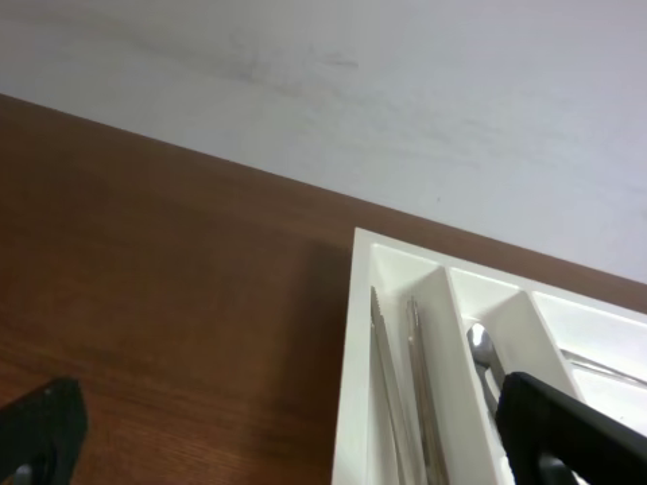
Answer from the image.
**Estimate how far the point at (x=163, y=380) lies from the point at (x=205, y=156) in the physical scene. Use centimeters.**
39.0 cm

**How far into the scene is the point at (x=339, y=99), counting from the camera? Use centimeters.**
56.7 cm

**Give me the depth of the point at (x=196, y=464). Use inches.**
9.7 in

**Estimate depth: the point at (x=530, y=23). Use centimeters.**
50.9 cm

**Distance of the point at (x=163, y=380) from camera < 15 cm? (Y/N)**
N

